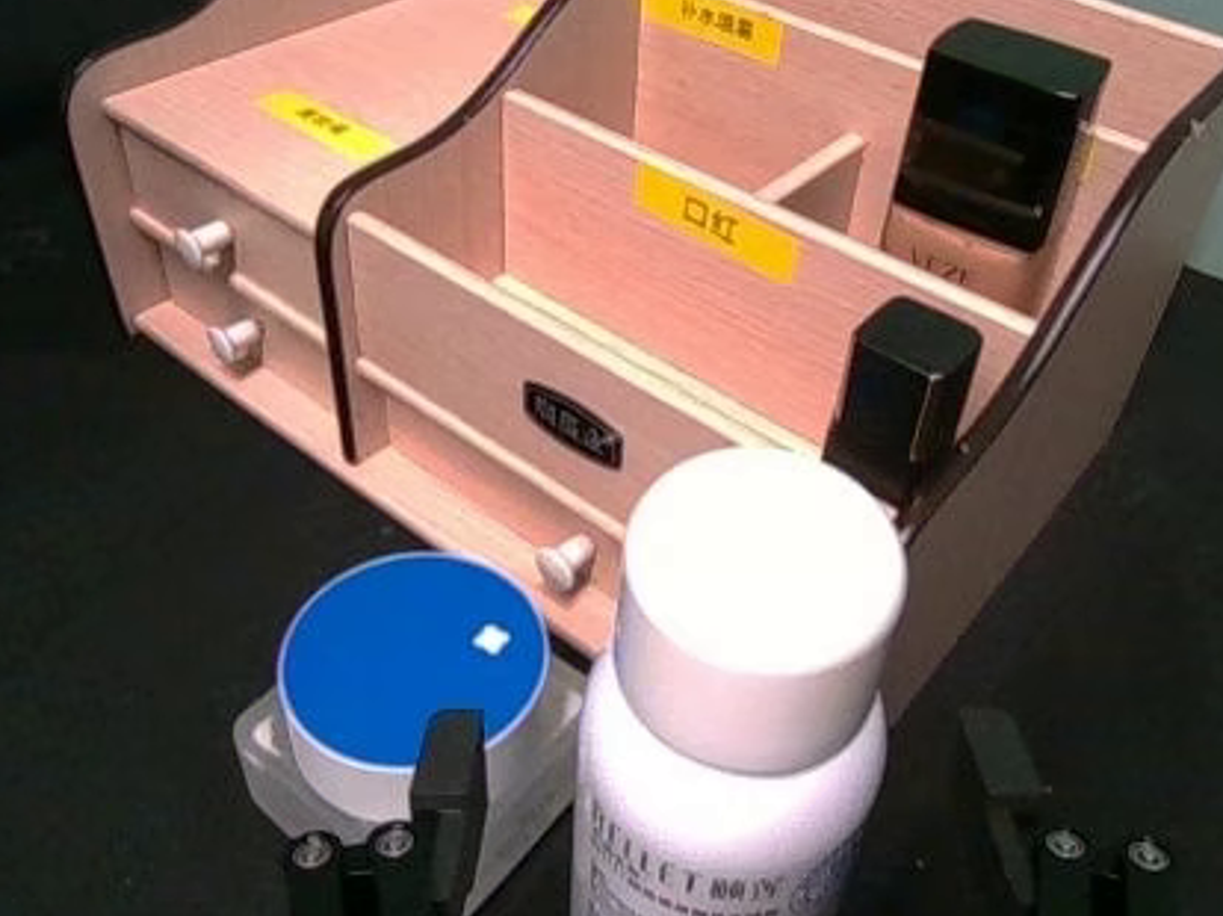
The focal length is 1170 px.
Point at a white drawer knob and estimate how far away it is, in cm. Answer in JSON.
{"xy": [565, 568], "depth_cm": 29.3}
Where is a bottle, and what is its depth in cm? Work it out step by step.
Position in the image: (728, 775)
Endpoints: (582, 714), (884, 750)
Size in pixels = √((884 − 582)² + (750 − 714)²) = 304 px
Physical size ≈ 4.0 cm
Depth = focal length × physical size / size in pixels = 1170 × 4.0 / 304 = 15.4 cm
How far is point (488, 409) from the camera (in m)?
0.290
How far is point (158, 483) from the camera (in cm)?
33.6
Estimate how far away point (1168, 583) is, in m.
0.334
